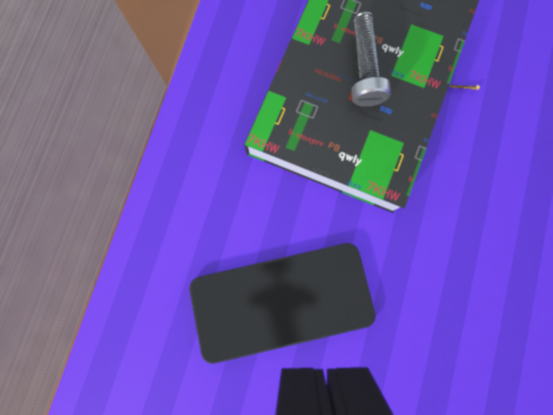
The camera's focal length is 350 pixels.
The book at pixel (346, 132) lies at roughly 295 mm from the camera.
The depth of the phone at pixel (281, 303) is 292 mm.
The direct distance between the surface at (502, 92) and the bolt at pixel (370, 82) works out to 155 mm.
The camera depth at the surface at (502, 92) is 331 mm.
